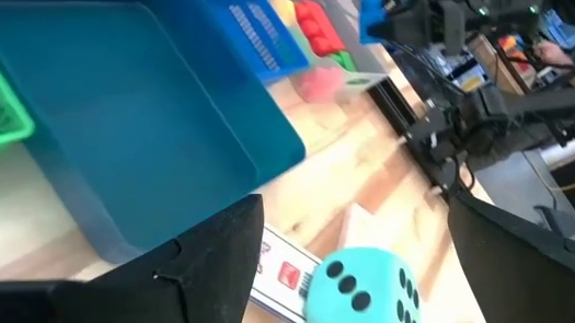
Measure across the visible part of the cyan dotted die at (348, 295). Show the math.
Real size ≈ 10.2 cm
Opposite edges: (308, 295), (418, 295)
Size in the image = 418 − 308 = 110 px
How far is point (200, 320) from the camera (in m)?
0.07
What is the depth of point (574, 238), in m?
1.99
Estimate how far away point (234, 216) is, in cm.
8.7
